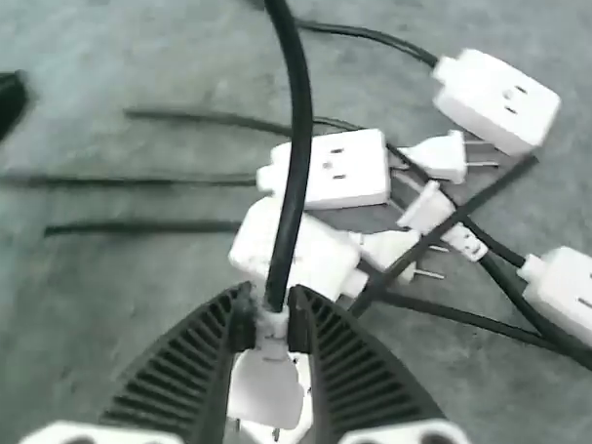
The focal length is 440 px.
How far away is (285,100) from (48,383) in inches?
6.70

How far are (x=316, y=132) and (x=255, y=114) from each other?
0.032 meters

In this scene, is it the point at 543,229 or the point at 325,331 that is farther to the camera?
the point at 543,229

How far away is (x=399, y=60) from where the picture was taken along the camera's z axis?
230 millimetres

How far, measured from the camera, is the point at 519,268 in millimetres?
203

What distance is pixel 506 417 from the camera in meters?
0.193

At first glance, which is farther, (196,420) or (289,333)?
(289,333)

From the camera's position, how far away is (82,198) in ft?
0.694

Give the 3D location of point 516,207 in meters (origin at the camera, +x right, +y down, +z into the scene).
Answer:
(0.105, -0.007, 0.213)

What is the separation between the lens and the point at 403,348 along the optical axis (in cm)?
20.0

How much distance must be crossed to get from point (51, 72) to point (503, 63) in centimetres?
22.3

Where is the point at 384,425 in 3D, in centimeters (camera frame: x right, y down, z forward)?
(1.6, 3.7, 8.0)

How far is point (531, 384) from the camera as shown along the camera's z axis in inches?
7.73

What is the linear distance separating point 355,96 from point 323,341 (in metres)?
0.154

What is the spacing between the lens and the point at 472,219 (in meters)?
0.212

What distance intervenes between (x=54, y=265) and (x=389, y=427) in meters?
0.179

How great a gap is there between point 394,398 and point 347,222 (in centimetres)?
12.6

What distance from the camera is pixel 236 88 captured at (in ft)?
0.742

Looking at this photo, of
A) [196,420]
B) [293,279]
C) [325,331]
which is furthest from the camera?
[293,279]

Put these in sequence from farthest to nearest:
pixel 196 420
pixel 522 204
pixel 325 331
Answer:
pixel 522 204 > pixel 325 331 > pixel 196 420

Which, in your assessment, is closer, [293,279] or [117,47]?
[293,279]

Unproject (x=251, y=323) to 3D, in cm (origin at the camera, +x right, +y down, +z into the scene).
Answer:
(-1.2, 2.7, 11.9)

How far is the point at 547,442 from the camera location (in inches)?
7.53
